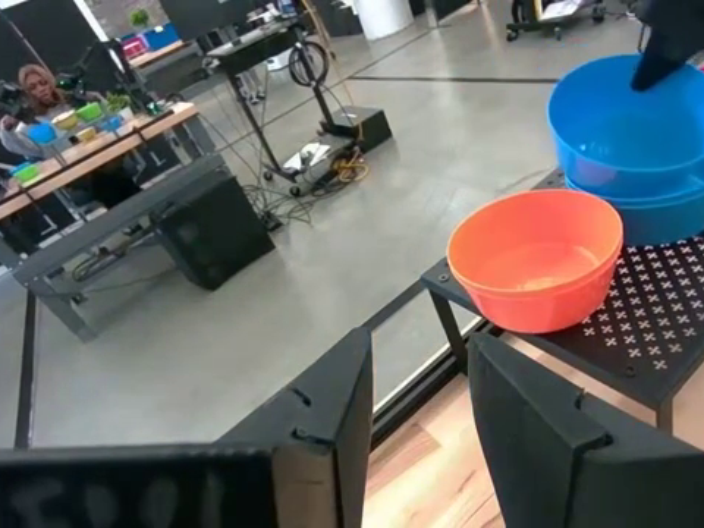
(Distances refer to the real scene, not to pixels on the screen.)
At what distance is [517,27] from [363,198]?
2.568m

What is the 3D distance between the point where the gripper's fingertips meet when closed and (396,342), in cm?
170.4

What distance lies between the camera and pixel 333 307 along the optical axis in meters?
2.119

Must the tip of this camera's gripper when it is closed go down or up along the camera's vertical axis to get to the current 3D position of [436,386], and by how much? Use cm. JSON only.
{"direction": "down", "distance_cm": 10.6}

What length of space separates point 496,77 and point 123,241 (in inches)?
116.72

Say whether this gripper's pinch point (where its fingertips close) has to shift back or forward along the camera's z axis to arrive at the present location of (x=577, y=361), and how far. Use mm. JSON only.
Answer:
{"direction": "forward", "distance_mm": 188}

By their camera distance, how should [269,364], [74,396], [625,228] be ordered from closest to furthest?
[625,228] < [269,364] < [74,396]

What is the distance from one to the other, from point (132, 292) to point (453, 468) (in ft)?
9.631

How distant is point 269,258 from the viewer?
8.816 ft

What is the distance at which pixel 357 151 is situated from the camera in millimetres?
3262

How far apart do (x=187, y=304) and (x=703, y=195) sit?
2.590 metres

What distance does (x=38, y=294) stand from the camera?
2561 millimetres

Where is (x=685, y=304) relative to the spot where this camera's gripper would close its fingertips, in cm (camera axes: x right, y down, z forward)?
(19.9, 0.6, 18.4)

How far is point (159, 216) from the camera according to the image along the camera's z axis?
7.924 feet

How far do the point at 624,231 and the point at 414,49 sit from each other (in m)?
5.270

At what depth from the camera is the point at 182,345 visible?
91.48 inches

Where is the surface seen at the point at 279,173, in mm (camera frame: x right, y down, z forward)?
(-478, -600, 3205)

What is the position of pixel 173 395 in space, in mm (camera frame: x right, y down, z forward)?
(-753, 558, 2054)

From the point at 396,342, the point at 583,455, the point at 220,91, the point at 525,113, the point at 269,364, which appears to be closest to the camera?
the point at 583,455

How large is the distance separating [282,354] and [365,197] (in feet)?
3.992

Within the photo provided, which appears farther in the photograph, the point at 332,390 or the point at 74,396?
the point at 74,396

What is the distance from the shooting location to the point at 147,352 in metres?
2.393

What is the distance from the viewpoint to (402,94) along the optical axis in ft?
13.490

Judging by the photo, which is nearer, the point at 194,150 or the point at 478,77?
the point at 194,150

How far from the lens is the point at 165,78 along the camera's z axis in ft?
12.077

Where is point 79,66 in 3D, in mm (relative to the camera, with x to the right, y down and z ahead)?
(-1558, -1133, 2815)
